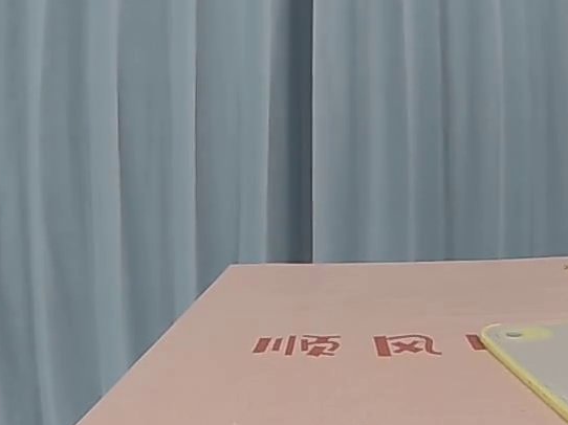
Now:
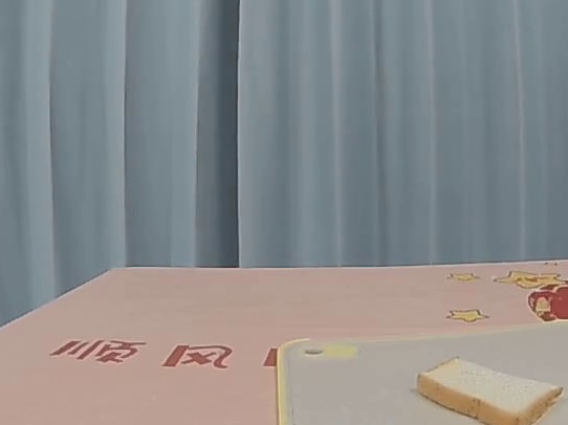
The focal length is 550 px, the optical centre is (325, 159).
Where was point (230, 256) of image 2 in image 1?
[302, 252]
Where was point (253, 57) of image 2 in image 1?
[327, 55]
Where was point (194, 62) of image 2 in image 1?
[268, 60]
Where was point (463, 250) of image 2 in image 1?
[528, 246]
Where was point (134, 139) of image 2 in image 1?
[205, 137]
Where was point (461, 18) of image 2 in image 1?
[525, 20]
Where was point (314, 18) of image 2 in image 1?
[385, 18]
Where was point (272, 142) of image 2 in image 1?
[346, 140]
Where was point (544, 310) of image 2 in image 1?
out of view
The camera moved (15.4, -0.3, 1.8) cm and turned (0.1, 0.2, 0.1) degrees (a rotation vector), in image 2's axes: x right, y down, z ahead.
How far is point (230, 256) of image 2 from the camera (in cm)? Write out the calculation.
In image 1: (302, 252)
Lens distortion: small
Without the rotation = (302, 252) rotated by (-0.1, -0.2, -0.1) degrees = (300, 253)
Disparity in x = 300 - 230 = 70 px
Pixels from centre = 300 - 325 = -25 px
Depth = (focal length * move right - pixels from centre * move ahead) / disparity = (550 * 15.4 - (-25) * 1.8) / 70 = (8470 - (-45)) / 70 = 8515 / 70 = 121.6 cm
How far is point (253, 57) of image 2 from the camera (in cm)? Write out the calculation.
In image 1: (327, 55)
Lens distortion: small
Without the rotation = (327, 55) rotated by (-0.1, -0.2, -0.1) degrees = (325, 56)
Disparity in x = 325 - 253 = 72 px
Pixels from centre = 325 - 325 = 0 px
Depth = (focal length * move right - pixels from centre * move ahead) / disparity = (550 * 15.4 - 0 * 1.8) / 72 = (8470 - 0) / 72 = 8470 / 72 = 117.6 cm
